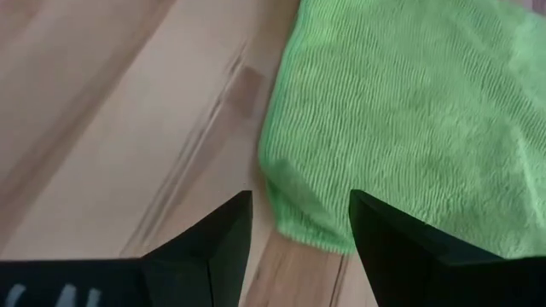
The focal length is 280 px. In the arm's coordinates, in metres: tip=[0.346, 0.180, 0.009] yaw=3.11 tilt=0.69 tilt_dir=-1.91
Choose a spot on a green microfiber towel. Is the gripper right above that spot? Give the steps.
Green microfiber towel: pixel (406, 118)
Spot straight below the gripper: (299, 204)
Gap right in the picture ≈ 0.061 m
Gap up in the picture ≈ 0.047 m
Picture right, in the arm's axes = (cos(yaw), sin(yaw)) = (cos(3.11), sin(3.11)) = (-1.000, 0.032)
Picture up, in the arm's axes = (-sin(yaw), cos(yaw)) = (-0.032, -1.000)
Move = gap right * picture right + gap up * picture up = 0.061 * (-1.000, 0.032) + 0.047 * (-0.032, -1.000) = (-0.063, -0.045) m
Target = tip + move = (0.346, 0.180) + (-0.063, -0.045) = (0.283, 0.135) m
Distance to move = sqrt((-0.063)^2 + (-0.045)^2) = 0.077 m
Lined up (within 0.02 m)? 0.077 >= 0.02, so no
